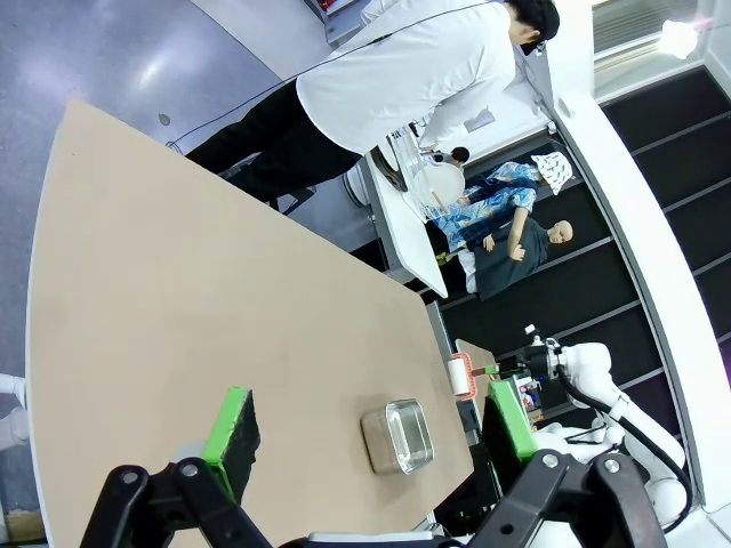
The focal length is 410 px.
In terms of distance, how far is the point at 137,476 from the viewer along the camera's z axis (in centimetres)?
8.7

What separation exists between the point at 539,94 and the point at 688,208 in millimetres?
1653

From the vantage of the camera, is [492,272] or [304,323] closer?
[304,323]

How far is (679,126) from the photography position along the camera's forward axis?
256.9 cm

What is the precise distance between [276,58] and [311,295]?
335.2 cm

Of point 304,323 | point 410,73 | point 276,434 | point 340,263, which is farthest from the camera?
point 410,73

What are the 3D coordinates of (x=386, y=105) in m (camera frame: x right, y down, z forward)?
(0.060, -0.481, 1.072)

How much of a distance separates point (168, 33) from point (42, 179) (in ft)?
4.872

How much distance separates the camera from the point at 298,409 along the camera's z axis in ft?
1.773

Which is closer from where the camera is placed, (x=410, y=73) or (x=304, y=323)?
(x=304, y=323)

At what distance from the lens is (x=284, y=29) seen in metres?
3.069

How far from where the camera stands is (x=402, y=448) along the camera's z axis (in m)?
0.669

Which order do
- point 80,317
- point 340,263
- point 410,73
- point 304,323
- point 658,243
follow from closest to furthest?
point 80,317
point 304,323
point 340,263
point 410,73
point 658,243

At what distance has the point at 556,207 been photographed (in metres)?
3.144

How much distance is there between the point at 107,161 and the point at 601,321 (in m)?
3.274

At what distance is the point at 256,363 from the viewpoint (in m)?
0.501

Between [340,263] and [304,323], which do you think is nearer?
[304,323]

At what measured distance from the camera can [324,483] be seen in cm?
51.6

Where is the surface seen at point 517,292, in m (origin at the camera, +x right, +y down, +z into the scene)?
(1.257, 0.101, 3.250)

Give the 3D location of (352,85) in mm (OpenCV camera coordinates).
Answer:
(-33, -532, 1045)

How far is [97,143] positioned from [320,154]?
83.0 centimetres

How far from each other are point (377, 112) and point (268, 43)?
2.696 m

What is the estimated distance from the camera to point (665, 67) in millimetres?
2576
